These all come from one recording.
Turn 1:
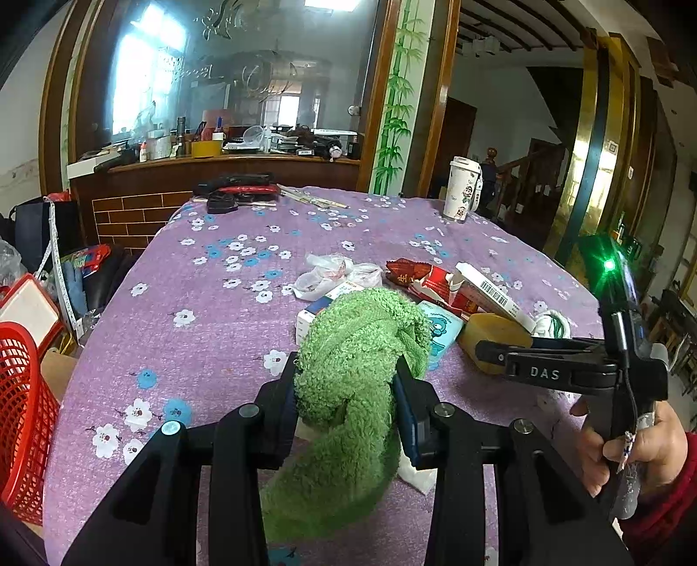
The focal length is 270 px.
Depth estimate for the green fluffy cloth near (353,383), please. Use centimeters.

9.7 cm

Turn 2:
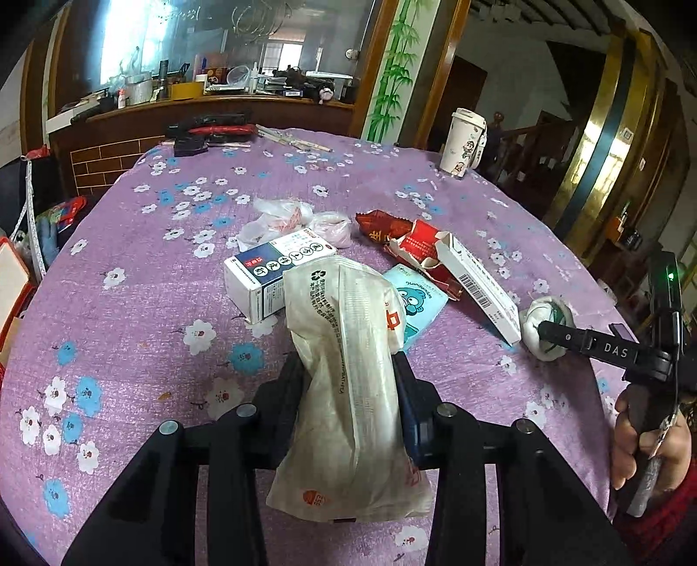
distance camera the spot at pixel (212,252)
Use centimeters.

21.4 cm

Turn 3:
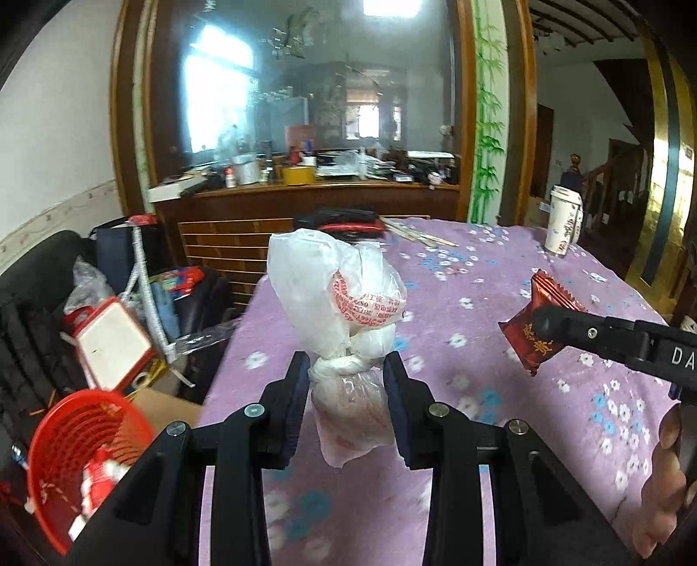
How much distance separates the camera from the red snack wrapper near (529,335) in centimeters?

13.0 cm

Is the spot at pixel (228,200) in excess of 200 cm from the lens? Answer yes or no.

no

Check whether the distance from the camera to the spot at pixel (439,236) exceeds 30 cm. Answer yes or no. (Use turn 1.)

yes

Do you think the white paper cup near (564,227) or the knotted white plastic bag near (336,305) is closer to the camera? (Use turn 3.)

the knotted white plastic bag

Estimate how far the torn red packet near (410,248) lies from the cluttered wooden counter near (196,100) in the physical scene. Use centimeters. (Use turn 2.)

76.4 cm

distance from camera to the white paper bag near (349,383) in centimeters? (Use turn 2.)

8.9 cm

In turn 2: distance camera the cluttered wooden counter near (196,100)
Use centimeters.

53.3 cm

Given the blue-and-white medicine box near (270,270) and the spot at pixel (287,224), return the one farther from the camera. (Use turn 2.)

the spot at pixel (287,224)

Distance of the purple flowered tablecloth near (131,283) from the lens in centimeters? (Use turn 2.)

16.6 cm

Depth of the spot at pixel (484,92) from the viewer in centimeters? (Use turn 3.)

71.7 cm

